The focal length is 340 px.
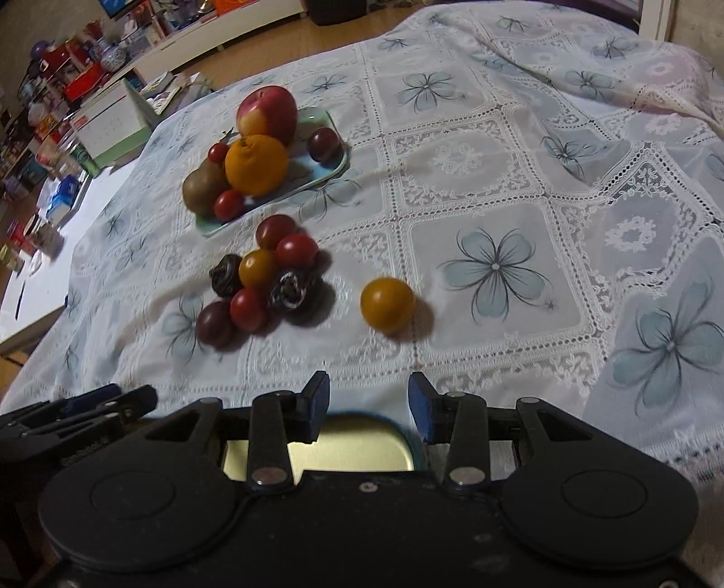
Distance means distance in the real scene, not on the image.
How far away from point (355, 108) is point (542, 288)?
302 millimetres

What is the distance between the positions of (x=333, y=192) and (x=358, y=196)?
2.5 cm

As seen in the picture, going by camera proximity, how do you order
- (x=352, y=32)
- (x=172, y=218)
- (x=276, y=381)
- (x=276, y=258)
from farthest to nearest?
(x=352, y=32), (x=172, y=218), (x=276, y=258), (x=276, y=381)

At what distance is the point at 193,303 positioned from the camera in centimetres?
29.8

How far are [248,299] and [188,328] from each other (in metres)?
0.085

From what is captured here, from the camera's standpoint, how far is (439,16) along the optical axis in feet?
1.621

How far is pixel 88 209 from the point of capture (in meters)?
0.718

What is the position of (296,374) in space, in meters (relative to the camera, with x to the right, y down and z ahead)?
(-0.056, 0.057, 0.243)

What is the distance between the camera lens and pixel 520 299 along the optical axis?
0.227 meters

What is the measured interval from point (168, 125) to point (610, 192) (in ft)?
2.668

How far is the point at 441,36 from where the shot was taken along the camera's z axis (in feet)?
1.601

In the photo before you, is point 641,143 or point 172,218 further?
point 172,218

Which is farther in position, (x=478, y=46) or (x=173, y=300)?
(x=478, y=46)

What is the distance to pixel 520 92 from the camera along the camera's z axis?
0.349 meters

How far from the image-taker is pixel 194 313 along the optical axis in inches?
11.57

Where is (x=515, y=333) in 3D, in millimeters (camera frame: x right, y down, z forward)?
(100, 24, 218)

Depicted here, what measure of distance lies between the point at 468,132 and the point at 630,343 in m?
0.257

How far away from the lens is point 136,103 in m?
0.618

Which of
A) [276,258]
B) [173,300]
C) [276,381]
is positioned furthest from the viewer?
[173,300]

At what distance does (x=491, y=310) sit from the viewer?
0.750ft

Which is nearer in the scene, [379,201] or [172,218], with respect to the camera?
[379,201]

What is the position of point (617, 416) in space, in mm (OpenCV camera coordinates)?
(120, 58, 124)

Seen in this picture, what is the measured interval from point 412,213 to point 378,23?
2032 mm
